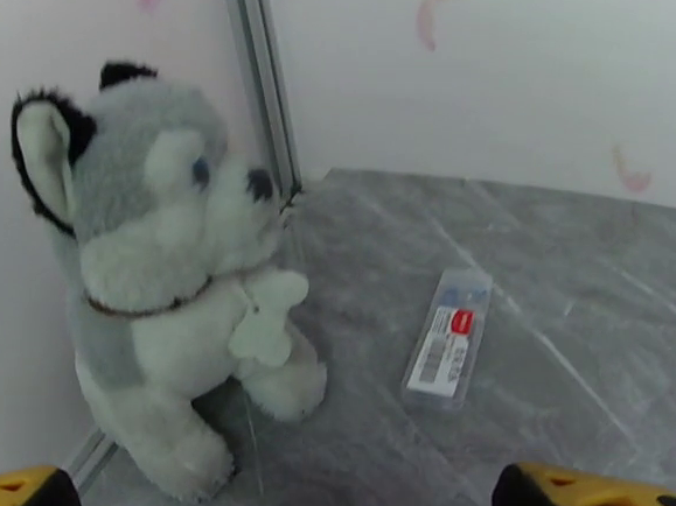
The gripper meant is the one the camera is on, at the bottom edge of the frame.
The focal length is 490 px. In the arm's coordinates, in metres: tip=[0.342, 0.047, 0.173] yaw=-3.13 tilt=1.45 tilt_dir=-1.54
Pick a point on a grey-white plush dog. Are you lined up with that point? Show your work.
Grey-white plush dog: at (168, 288)
Spot straight below the gripper: below the picture
Offset right in the picture ≈ -0.061 m
Offset up in the picture ≈ 0.121 m
Picture right, in the arm's axes = (cos(yaw), sin(yaw)) = (cos(-3.13), sin(-3.13)) = (-1.000, -0.012)
Picture up, in the arm's axes = (-sin(yaw), cos(yaw)) = (0.012, -1.000)
Move = offset right · picture right + offset up · picture up = -0.061 · (-1.000, -0.012) + 0.121 · (0.012, -1.000) = (0.062, -0.120) m
Goal = tip + move = (0.342, 0.047) + (0.062, -0.120) = (0.404, -0.073) m
Distance to move = √(0.062² + (-0.120)²) = 0.135 m
Lined up (within 0.02 m)? 0.135 ≥ 0.02, so no
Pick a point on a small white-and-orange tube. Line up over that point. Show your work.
Small white-and-orange tube: at (448, 339)
Spot straight below the gripper: below the picture
Offset right in the picture ≈ 0.084 m
Offset up in the picture ≈ 0.177 m
Picture right, in the arm's axes = (cos(yaw), sin(yaw)) = (cos(-3.13), sin(-3.13)) = (-1.000, -0.012)
Picture up, in the arm's axes = (-sin(yaw), cos(yaw)) = (0.012, -1.000)
Move = offset right · picture right + offset up · picture up = 0.084 · (-1.000, -0.012) + 0.177 · (0.012, -1.000) = (-0.082, -0.178) m
Goal = tip + move = (0.342, 0.047) + (-0.082, -0.178) = (0.260, -0.131) m
Distance to move = √((-0.082)² + (-0.178)²) = 0.196 m
Lined up before moving (within 0.02 m)? 0.196 ≥ 0.02, so no
